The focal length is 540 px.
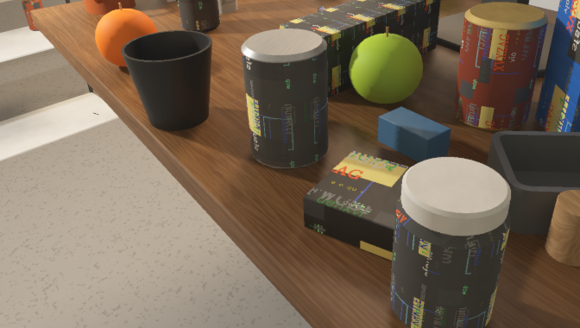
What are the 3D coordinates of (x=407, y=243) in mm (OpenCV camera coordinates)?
(65, 44, 297)

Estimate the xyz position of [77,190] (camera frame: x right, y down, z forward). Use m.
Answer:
(-0.626, 0.077, 1.591)

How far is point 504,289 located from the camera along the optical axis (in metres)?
0.355

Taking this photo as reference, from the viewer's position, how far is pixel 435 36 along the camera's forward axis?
0.713m

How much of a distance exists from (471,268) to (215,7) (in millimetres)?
643

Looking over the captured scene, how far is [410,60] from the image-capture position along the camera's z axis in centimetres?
54.9

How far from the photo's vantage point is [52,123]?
6.397ft

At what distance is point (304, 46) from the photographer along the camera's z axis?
1.462 feet

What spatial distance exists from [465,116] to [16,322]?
107.0cm

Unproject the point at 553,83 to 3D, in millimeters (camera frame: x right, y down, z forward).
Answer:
(250, -76, 504)

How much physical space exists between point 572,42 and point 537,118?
3.88 inches

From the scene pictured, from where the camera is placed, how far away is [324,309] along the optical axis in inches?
13.74

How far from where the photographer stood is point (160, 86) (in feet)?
1.723

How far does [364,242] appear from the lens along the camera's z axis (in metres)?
0.389

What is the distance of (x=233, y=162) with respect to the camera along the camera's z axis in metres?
0.504
